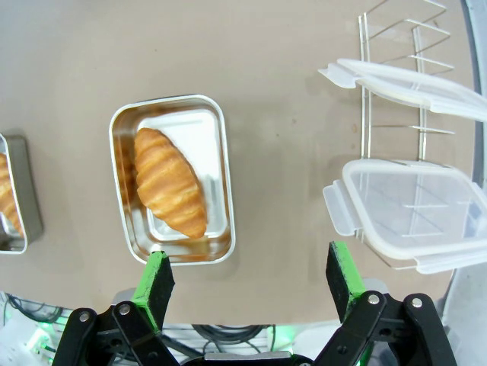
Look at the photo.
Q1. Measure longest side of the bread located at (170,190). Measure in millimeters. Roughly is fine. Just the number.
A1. 143

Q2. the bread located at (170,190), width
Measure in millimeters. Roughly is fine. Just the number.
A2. 69

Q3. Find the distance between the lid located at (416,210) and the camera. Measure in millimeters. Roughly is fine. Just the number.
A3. 248

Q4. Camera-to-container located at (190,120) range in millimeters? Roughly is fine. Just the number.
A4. 320

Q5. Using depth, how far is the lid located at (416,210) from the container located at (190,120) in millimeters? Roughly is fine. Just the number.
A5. 273

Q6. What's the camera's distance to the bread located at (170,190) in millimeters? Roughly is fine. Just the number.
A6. 296

